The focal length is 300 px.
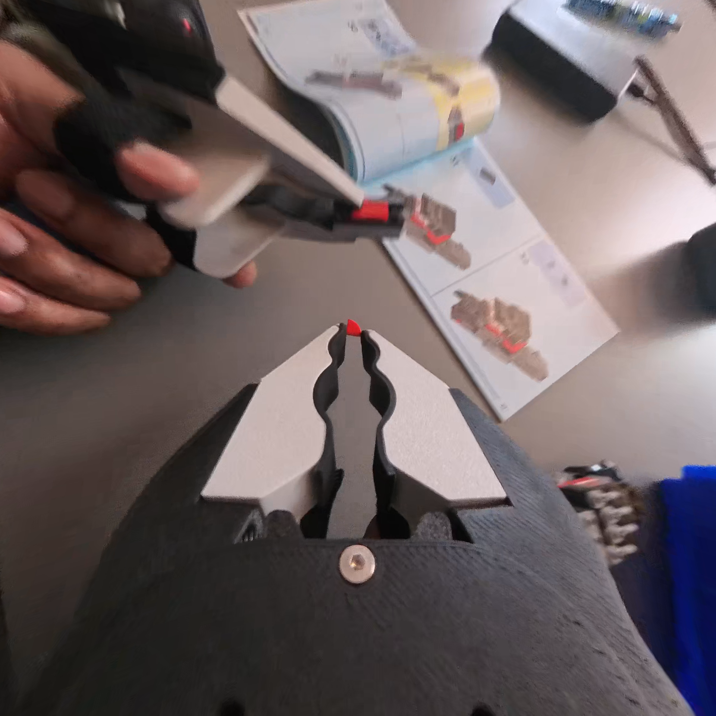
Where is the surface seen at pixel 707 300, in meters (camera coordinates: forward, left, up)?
(0.248, -0.289, 0.047)

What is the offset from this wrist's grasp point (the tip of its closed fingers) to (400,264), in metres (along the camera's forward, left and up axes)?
(0.057, -0.031, 0.050)

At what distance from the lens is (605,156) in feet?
0.90

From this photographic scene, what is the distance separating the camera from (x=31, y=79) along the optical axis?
0.10m

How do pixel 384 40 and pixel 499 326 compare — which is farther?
pixel 384 40

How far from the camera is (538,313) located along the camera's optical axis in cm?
22.1

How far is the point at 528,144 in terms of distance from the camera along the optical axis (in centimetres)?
26.0

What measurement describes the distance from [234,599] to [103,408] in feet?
0.54

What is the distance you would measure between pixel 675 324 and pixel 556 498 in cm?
28.1

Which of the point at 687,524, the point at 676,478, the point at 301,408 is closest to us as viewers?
the point at 301,408

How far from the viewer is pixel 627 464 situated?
0.673 ft

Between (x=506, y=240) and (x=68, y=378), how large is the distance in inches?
11.65

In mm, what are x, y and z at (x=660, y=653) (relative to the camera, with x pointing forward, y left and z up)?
(179, -181, -176)

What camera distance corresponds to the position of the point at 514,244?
23.1 centimetres

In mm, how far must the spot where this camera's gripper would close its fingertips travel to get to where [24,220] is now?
131

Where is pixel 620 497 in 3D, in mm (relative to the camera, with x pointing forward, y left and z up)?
(148, -130, -69)

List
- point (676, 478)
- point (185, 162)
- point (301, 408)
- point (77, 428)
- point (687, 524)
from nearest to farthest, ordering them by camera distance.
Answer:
point (301, 408)
point (185, 162)
point (77, 428)
point (687, 524)
point (676, 478)

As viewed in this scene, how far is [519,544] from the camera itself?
0.06 meters

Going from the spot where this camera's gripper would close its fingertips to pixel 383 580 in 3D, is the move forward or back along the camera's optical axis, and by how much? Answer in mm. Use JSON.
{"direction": "back", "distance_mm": 104}

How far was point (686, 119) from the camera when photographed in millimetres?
308

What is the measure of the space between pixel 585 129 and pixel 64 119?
37.8 cm

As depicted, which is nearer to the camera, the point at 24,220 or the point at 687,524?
the point at 24,220

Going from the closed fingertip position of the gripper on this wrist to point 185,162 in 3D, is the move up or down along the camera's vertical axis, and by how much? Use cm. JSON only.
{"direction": "up", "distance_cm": 5.5}

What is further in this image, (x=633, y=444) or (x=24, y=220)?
(x=633, y=444)

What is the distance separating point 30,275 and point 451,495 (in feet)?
0.51

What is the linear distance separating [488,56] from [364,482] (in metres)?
0.39

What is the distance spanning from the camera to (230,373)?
0.17m
